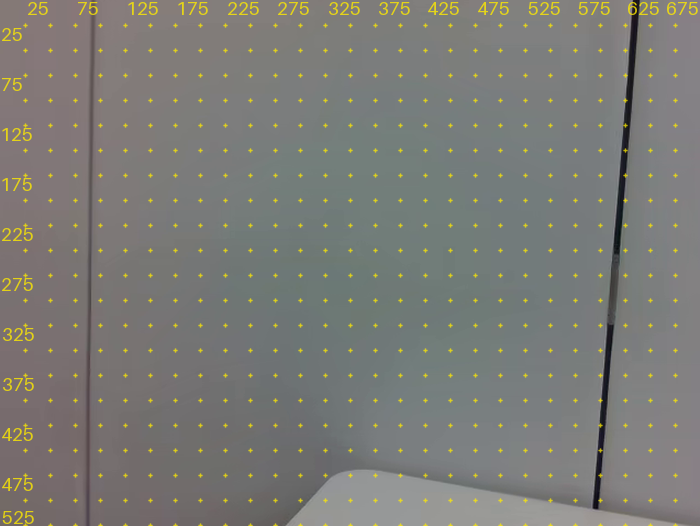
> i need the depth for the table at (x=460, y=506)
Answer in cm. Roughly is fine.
Approximately 44 cm
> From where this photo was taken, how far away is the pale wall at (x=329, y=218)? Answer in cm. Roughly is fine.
Approximately 50 cm
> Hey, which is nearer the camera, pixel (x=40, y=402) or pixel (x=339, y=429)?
Pixel (x=339, y=429)
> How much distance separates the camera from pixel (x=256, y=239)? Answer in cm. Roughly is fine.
Approximately 52 cm
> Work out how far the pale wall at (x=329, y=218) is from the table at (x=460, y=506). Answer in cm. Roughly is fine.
Approximately 22 cm
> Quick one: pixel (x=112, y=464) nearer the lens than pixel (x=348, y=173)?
No
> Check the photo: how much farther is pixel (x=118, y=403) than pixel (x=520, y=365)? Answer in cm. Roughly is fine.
Approximately 12 cm
